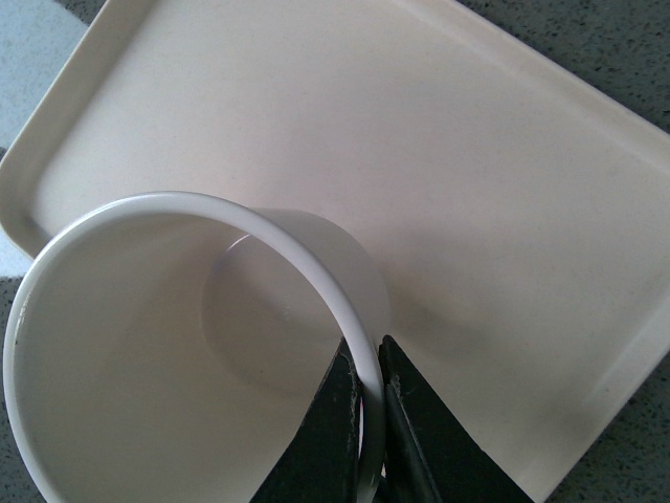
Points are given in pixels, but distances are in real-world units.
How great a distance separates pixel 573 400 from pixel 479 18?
175 millimetres

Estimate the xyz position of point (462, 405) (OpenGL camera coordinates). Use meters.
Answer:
(0.058, -0.067, -0.188)

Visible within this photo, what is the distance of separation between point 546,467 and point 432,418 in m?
0.145

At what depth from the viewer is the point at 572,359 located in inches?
7.20

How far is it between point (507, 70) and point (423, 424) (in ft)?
0.582

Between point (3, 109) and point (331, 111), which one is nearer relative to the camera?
point (331, 111)

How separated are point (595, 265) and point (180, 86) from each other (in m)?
0.216

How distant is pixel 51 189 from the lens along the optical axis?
219 mm

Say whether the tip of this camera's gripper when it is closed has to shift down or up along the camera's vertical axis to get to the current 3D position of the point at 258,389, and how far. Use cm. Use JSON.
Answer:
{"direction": "down", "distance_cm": 3.3}

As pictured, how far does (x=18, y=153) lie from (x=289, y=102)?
14.5 centimetres

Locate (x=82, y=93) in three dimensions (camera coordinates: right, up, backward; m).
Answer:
(-0.133, 0.085, -0.217)

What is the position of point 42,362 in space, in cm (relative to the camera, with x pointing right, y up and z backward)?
(-7.5, -2.7, -10.5)

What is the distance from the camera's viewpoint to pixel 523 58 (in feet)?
0.610

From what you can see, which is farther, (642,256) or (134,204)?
(642,256)

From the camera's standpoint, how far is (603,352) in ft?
0.595

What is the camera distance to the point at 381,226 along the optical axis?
0.196 meters

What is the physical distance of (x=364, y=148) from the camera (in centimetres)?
19.8

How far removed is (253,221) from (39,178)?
7.93 inches

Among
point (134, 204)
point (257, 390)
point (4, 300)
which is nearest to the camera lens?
point (134, 204)

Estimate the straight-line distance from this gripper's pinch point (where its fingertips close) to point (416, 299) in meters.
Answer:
0.097

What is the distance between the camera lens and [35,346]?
0.103 m

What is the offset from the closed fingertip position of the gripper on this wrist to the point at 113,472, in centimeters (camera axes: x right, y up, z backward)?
(-6.7, -3.5, -1.0)

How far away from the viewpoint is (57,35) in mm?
224

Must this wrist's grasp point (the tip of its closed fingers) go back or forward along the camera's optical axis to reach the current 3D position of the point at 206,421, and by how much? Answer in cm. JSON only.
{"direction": "forward", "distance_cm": 4.7}

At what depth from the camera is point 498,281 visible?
0.617 ft

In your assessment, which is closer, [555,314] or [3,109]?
[555,314]

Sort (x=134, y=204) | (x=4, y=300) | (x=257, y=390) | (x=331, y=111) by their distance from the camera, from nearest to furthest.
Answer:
(x=134, y=204) < (x=257, y=390) < (x=331, y=111) < (x=4, y=300)
